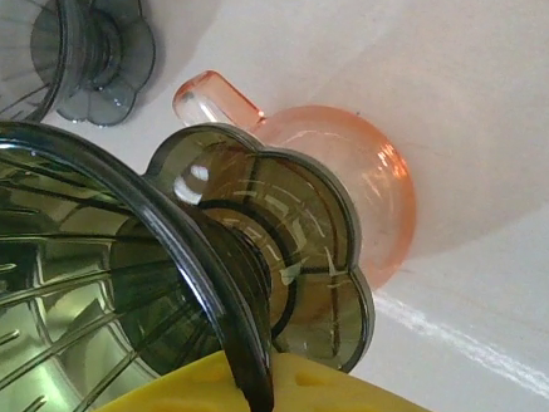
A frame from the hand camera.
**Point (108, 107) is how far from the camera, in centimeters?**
Approximately 29.9 centimeters.

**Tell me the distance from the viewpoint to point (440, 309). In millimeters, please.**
It's about 250 millimeters away.

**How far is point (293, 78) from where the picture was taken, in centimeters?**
About 26.2 centimeters.

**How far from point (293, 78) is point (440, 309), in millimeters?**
Around 141 millimeters.

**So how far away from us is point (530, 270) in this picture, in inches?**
I'd say 9.1 inches.

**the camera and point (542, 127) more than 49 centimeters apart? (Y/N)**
N

